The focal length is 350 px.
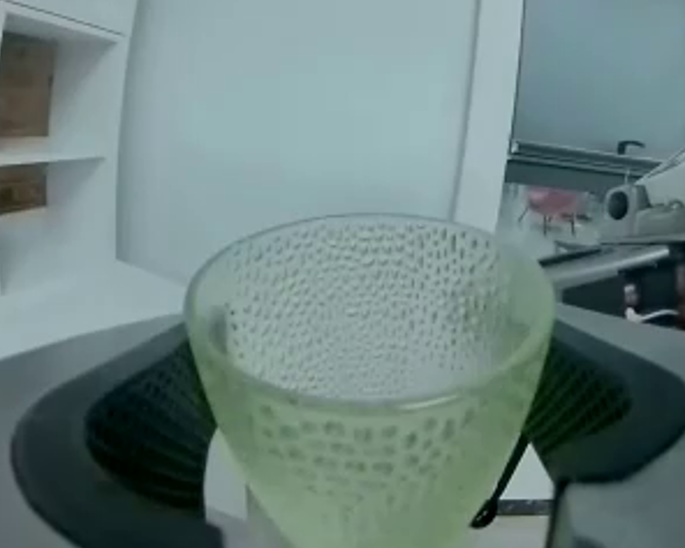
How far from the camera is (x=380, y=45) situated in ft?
2.019

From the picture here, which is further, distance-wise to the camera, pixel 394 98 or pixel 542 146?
pixel 542 146

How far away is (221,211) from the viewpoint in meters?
0.833

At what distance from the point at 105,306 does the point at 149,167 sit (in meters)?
0.421

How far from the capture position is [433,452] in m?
0.061

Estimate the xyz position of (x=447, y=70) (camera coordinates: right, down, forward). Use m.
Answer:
(0.222, -0.408, 0.612)

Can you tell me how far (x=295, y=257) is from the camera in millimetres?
102

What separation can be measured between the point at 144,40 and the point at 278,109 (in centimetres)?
44.5

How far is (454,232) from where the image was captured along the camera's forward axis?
95mm

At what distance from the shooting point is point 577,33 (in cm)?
74.6

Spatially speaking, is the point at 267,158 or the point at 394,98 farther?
the point at 267,158

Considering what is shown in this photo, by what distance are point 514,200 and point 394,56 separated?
1.894 feet

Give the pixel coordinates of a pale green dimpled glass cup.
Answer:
(369, 384)

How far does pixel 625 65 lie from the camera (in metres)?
0.753

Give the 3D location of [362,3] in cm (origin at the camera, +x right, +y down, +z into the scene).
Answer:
(3.9, -56.5, 58.4)

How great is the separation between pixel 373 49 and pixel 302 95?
190 millimetres

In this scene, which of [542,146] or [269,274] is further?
[542,146]

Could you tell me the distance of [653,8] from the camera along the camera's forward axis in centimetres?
64.8
